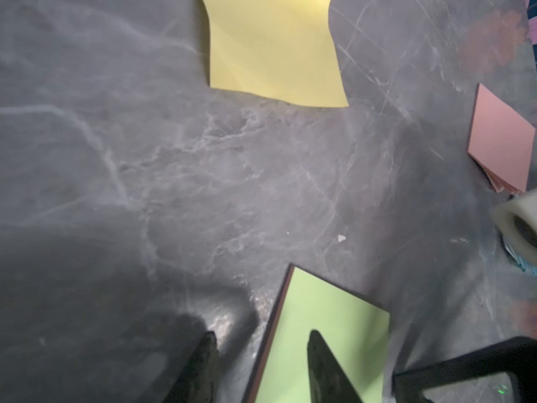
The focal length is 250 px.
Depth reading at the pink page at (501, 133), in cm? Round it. 26
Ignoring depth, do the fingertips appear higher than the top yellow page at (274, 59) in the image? no
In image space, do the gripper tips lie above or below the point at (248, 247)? below
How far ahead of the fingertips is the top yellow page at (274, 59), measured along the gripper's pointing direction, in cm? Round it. 7
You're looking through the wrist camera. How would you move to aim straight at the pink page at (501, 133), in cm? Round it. 24 to the right, 3 up
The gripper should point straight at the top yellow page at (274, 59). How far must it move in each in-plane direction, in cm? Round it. 0 to the right, 9 up
